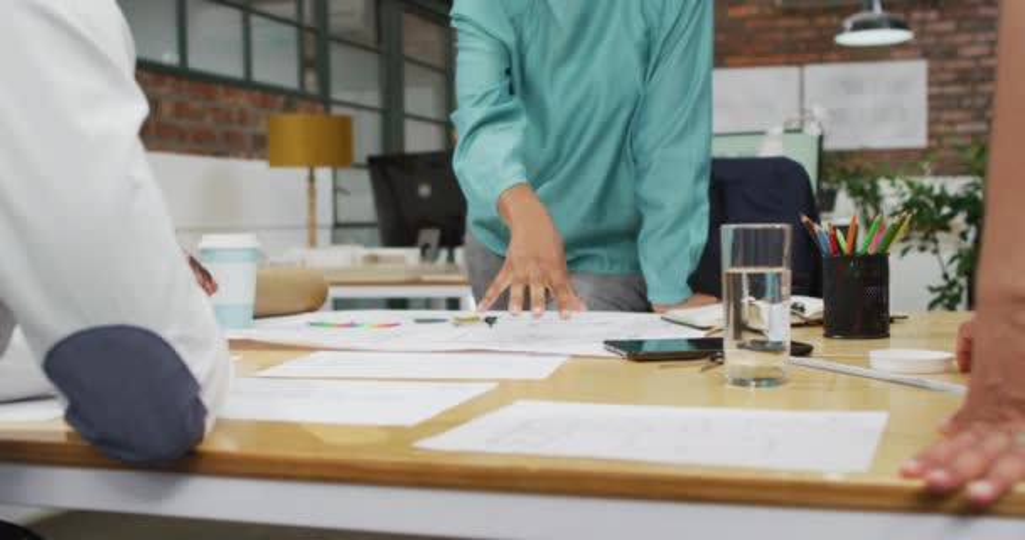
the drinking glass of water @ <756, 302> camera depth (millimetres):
1522
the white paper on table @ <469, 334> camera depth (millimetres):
1926
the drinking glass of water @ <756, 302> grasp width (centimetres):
6
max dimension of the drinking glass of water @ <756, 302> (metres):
0.14
